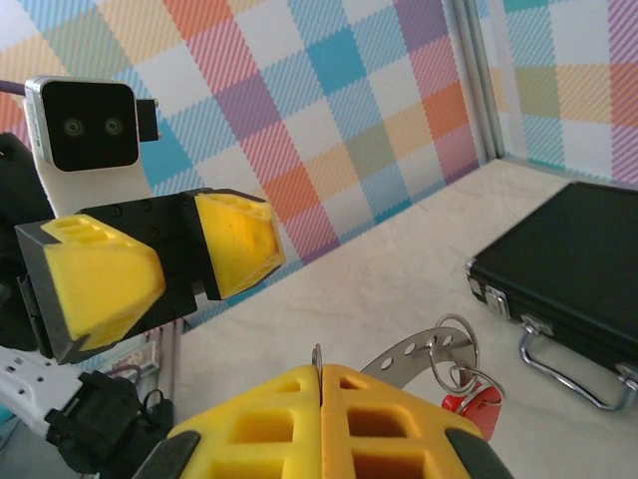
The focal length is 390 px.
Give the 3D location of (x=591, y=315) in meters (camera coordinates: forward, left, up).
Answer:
(0.347, -0.248, -0.067)

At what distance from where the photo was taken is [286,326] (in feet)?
2.033

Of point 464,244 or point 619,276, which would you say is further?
point 464,244

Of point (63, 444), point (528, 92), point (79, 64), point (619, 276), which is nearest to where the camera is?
point (619, 276)

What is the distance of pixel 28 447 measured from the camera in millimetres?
628

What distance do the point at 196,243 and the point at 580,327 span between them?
34.8 centimetres

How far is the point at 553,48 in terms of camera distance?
1.932 feet

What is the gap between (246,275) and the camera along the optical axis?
19.0 cm

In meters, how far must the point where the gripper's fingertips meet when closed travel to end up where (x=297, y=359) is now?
0.477

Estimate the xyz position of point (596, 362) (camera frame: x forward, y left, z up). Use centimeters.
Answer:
(36.4, -26.5, -11.4)

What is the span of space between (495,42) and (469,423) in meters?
0.788

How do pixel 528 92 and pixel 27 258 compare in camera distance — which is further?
pixel 528 92

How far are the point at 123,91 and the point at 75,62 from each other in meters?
0.502

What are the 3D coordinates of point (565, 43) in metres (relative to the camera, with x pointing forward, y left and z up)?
(0.568, -0.368, 0.289)

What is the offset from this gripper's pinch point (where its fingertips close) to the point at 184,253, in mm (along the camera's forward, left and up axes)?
(128, 75, 28)

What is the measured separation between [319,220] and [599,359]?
1.709 ft

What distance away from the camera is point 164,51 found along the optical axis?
1.981 feet

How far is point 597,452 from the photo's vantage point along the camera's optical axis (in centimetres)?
31.8

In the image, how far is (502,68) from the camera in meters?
0.703

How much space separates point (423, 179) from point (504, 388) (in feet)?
1.688

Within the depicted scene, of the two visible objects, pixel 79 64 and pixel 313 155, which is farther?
pixel 313 155

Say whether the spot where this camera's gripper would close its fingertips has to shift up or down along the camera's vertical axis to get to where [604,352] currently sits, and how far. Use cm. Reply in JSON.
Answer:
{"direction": "down", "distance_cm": 6.5}

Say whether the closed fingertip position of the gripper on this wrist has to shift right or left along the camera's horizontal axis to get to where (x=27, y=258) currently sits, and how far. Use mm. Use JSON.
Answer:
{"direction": "left", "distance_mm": 112}

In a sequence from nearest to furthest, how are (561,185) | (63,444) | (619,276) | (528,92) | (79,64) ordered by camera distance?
(619,276), (63,444), (79,64), (561,185), (528,92)

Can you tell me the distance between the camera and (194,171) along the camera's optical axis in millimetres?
681

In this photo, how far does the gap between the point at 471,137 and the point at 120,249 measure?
822mm

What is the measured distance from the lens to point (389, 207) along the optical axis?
0.825 metres
